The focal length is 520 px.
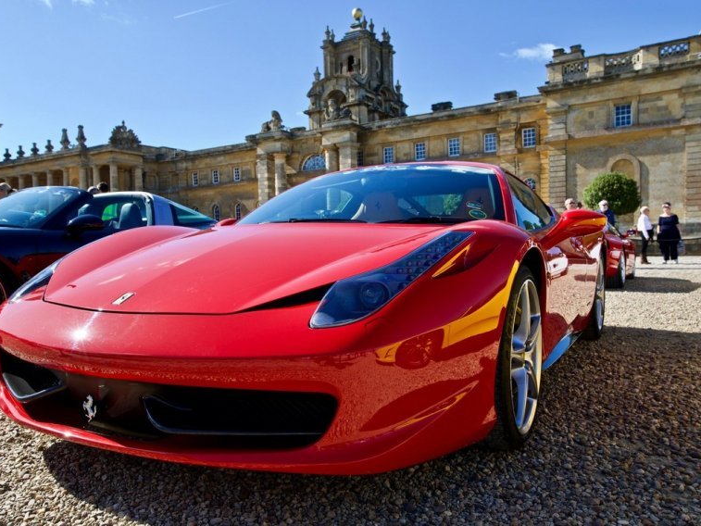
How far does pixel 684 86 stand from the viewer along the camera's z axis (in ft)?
97.4

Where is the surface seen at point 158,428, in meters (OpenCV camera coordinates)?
(-0.60, 0.52, 1.61)

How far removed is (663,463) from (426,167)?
6.43 feet

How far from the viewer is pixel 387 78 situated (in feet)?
204

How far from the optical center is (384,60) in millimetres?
62044

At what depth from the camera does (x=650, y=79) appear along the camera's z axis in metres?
30.3

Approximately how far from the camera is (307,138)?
4437cm

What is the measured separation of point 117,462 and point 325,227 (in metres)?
1.37

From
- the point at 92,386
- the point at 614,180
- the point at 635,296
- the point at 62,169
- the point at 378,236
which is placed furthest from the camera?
the point at 62,169

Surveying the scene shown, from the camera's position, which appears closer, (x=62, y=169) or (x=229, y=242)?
(x=229, y=242)

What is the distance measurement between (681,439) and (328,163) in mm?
41182

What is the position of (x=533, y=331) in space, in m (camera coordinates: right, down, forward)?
(0.85, 0.32, 2.43)

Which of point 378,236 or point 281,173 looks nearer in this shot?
point 378,236

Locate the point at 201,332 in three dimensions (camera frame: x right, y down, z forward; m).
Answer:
(-0.47, 0.22, 1.62)

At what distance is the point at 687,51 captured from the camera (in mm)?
29786

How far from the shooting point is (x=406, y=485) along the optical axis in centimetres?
191

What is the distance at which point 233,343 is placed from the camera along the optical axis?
5.11 feet

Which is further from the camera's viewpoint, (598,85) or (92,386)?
(598,85)

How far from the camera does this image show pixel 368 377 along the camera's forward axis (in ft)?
4.97

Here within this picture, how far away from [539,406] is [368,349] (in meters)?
1.68

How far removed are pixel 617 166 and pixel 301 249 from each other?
113 feet

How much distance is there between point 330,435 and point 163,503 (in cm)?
71

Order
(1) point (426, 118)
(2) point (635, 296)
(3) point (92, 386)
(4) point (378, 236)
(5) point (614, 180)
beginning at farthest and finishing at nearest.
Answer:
(1) point (426, 118) → (5) point (614, 180) → (2) point (635, 296) → (4) point (378, 236) → (3) point (92, 386)
